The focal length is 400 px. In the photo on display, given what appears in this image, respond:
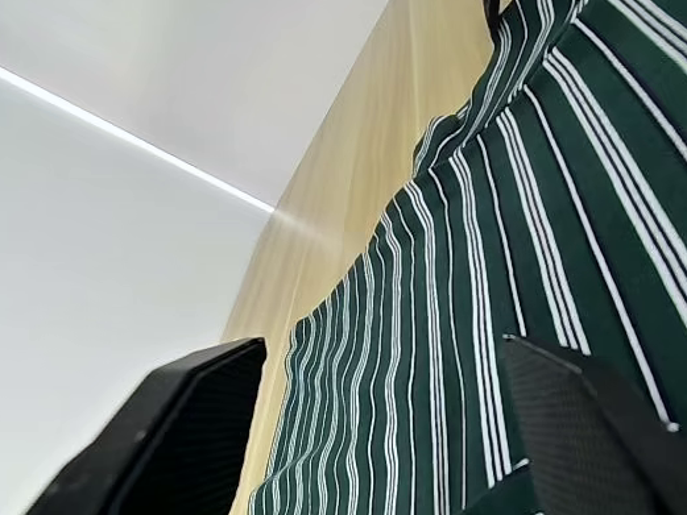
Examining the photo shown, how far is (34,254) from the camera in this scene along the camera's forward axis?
29.57 inches

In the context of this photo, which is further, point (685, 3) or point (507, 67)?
point (507, 67)

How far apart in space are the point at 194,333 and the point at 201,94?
1.584 feet

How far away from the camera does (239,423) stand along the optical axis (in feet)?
0.271

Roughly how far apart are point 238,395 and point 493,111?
0.216m

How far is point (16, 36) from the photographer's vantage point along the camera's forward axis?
0.841 m

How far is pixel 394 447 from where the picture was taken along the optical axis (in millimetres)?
197

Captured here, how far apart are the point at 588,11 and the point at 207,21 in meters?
0.725

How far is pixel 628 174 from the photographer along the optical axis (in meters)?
0.138

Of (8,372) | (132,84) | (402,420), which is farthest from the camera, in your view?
(132,84)

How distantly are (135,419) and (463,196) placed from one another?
0.660 ft

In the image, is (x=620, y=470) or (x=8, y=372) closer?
(x=620, y=470)

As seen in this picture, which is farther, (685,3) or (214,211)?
(214,211)

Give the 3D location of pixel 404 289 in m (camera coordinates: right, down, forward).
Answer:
(0.039, 0.021, 0.255)

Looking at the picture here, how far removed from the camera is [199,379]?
0.069 meters

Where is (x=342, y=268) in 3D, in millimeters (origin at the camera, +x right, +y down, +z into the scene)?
(-1, 11, 387)

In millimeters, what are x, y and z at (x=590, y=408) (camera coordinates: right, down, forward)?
(40, 24, 60)

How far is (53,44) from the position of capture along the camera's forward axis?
0.844 m

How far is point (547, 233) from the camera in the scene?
159 millimetres

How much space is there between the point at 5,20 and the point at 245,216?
549mm

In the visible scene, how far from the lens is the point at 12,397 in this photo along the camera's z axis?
2.015 feet

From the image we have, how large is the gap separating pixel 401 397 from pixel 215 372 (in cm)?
15.7

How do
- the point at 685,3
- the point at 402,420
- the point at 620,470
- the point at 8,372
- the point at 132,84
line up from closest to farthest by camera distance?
1. the point at 620,470
2. the point at 685,3
3. the point at 402,420
4. the point at 8,372
5. the point at 132,84
